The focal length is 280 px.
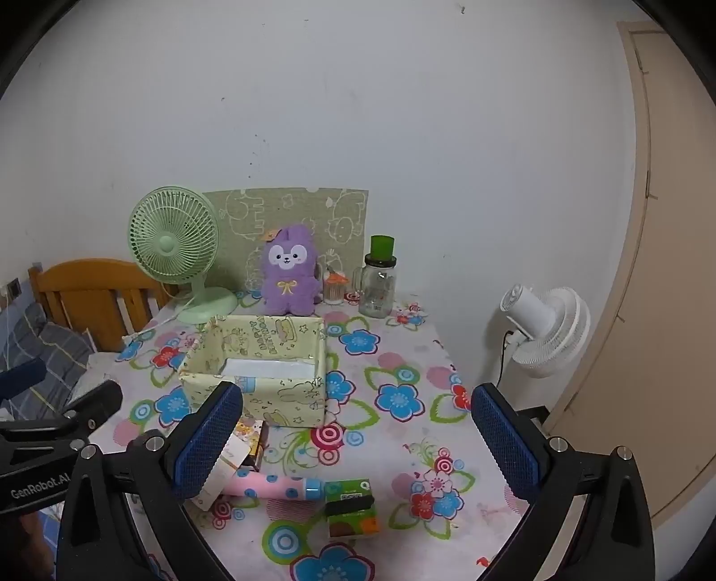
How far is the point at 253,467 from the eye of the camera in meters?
0.28

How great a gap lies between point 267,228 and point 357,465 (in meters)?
0.60

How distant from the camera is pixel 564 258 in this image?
2.523 ft

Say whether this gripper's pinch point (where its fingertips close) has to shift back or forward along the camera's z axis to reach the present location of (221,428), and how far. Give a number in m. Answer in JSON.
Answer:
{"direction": "back", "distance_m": 0.043}

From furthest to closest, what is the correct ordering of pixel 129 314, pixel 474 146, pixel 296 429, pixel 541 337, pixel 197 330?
pixel 129 314 → pixel 541 337 → pixel 474 146 → pixel 197 330 → pixel 296 429

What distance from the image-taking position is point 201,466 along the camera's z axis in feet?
0.22

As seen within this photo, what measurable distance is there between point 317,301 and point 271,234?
0.21 metres

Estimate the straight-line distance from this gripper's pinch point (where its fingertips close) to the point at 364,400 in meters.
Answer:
0.32

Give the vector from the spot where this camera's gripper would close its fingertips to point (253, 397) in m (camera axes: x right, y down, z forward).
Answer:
(-0.131, 0.078, 0.189)

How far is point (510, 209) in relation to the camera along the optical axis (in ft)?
2.26

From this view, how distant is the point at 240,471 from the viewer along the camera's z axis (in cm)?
27.0

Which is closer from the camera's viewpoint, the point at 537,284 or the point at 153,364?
the point at 153,364

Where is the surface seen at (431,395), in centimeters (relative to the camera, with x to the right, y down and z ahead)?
(12.9, 15.2, 44.2)

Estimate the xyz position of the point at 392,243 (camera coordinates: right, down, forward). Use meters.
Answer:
(0.080, -0.138, 0.595)

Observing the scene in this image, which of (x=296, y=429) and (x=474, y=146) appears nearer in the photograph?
(x=296, y=429)

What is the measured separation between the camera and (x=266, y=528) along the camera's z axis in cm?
22.3

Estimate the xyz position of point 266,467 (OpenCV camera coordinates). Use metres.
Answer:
(-0.116, 0.209, 0.299)

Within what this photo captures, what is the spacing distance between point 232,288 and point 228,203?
248 millimetres

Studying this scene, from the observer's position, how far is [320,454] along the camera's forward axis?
12.98 inches

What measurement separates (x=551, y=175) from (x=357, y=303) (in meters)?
0.74

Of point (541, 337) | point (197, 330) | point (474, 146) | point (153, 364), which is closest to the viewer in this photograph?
point (153, 364)

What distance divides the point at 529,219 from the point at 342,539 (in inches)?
35.49

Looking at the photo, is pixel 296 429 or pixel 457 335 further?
pixel 457 335

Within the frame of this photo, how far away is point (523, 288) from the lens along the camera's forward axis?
650mm

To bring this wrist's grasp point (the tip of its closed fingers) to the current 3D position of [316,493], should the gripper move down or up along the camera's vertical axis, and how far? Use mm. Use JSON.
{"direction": "down", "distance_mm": 175}

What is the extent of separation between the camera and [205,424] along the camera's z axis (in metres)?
0.08

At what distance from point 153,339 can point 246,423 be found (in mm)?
367
